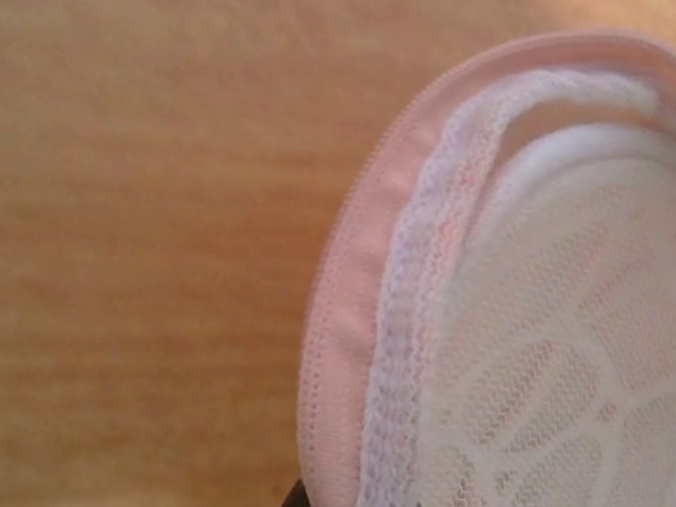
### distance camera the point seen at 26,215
Somewhere near 4.2 in.

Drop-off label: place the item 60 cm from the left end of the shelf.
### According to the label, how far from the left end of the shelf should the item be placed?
It should be placed 60 cm from the left end of the shelf.

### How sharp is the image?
Somewhat soft and slightly blurry

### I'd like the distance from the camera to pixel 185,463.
4.7 in or so.

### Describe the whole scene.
A rounded fabric item with a pink edge, a white knitted-looking band and a pale mesh panel fills the right side of the view. The left side is an empty brown surface with a wood-grain look. A small dark shape just shows at the bottom edge, beside the fabric.

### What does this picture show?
It shows part of a pink and white fabric item with a patterned mesh panel, resting on a brown wood-grain surface.

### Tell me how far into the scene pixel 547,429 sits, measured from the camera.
Looks like 6.1 in.

